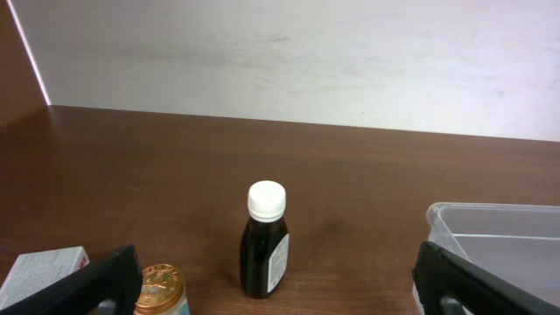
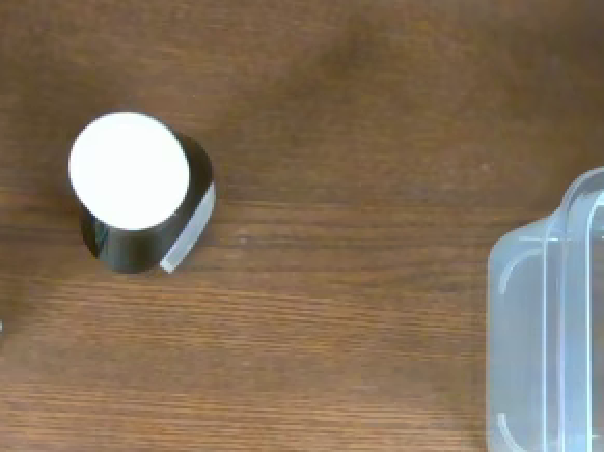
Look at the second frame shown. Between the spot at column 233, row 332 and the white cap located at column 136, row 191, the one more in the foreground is the white cap located at column 136, row 191.
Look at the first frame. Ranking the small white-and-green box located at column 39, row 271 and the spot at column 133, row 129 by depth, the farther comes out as the spot at column 133, row 129.
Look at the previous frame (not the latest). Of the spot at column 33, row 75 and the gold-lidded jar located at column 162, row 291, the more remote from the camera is the spot at column 33, row 75.
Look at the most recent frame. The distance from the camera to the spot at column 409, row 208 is thirty-one centimetres.
